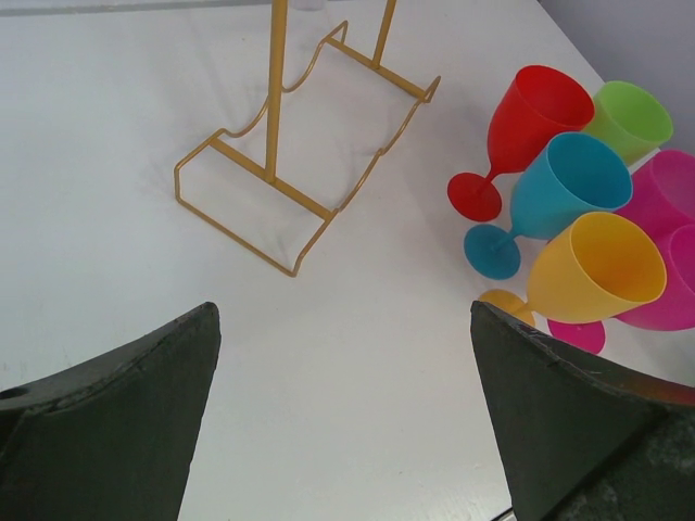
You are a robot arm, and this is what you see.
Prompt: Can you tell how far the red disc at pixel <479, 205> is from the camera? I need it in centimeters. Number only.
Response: 53.4

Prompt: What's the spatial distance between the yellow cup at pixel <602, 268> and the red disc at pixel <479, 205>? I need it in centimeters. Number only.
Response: 18.7

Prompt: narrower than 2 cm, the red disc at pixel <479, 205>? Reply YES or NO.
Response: NO

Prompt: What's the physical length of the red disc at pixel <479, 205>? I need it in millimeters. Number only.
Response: 72

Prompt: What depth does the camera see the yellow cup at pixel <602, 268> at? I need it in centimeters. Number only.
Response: 37.5

